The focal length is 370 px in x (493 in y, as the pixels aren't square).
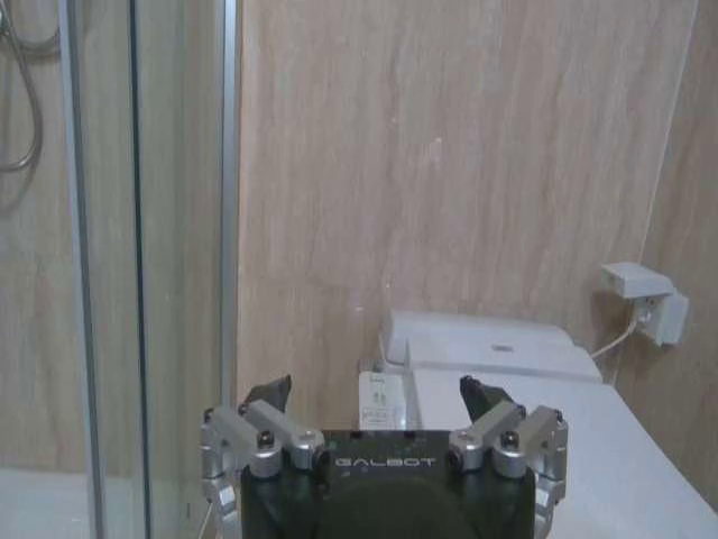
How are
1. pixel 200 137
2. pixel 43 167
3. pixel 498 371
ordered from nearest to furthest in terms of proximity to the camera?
pixel 498 371, pixel 200 137, pixel 43 167

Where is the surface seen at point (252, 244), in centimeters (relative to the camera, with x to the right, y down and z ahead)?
(-27.3, -5.5, 90.5)

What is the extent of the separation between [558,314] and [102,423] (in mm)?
1015

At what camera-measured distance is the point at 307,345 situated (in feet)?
3.127

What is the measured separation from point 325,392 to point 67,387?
2.108 ft

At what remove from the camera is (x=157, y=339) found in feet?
1.939

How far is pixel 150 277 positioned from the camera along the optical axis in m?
0.564

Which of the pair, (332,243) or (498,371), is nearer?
(498,371)

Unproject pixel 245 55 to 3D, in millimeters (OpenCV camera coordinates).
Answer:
(-270, -376, 833)

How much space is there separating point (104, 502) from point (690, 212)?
1.226m

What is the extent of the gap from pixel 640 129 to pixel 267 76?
0.926 metres

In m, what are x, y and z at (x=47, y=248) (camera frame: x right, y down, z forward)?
(-0.749, -0.045, 0.861)

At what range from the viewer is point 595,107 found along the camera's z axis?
2.930ft

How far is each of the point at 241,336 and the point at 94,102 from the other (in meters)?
0.539

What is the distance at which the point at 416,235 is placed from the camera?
92.3 cm

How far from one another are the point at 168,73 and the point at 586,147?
941 millimetres

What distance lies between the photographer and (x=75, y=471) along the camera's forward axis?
935 millimetres

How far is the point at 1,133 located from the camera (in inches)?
32.22

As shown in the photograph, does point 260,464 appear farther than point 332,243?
No

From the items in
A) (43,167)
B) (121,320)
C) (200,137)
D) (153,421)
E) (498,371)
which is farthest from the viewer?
(43,167)

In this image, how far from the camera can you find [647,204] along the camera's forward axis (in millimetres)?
945

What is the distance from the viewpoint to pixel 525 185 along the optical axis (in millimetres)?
919
